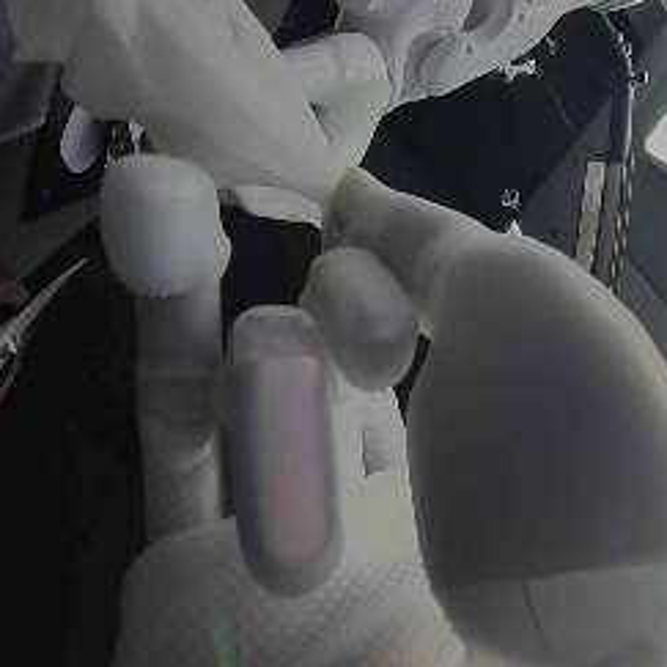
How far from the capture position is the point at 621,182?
523 millimetres

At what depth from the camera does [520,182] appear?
8.362ft

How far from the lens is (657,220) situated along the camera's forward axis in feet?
4.571

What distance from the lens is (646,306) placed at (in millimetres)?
1368

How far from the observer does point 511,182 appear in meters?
2.562

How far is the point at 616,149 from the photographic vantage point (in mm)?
530

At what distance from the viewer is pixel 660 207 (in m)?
1.385
